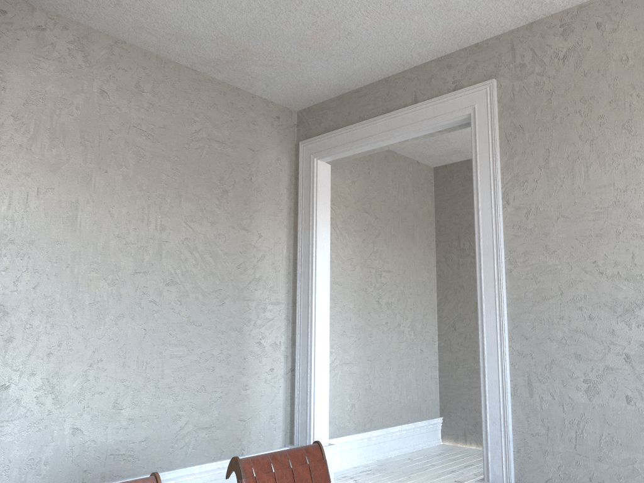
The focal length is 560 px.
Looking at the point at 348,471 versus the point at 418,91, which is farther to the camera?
the point at 348,471

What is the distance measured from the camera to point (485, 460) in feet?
11.6

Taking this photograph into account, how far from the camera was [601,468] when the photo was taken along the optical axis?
311cm

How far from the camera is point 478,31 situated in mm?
3868

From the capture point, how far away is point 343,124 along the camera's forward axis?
4.82 meters

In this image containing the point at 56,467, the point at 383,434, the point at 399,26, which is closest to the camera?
the point at 56,467

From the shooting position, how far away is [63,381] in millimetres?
3443

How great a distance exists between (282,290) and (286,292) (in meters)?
0.05

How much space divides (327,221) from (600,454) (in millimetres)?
2804

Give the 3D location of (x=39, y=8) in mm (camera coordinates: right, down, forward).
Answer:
(-1971, -1497, 3579)

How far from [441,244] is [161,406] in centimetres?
392

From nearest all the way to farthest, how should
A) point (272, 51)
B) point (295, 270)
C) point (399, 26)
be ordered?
point (399, 26), point (272, 51), point (295, 270)

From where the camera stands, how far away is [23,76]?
346 centimetres

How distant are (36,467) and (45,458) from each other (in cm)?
6

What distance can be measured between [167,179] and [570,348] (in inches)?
118

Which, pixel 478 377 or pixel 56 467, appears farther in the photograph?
pixel 478 377

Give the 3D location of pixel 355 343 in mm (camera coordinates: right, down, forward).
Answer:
(95, 1012, 5516)

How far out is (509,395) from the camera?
351 cm

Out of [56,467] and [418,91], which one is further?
[418,91]

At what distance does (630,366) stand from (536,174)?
128 centimetres

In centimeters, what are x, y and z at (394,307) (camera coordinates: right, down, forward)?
(52, 71, 605)

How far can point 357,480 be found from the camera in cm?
476

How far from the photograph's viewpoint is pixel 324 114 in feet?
16.4
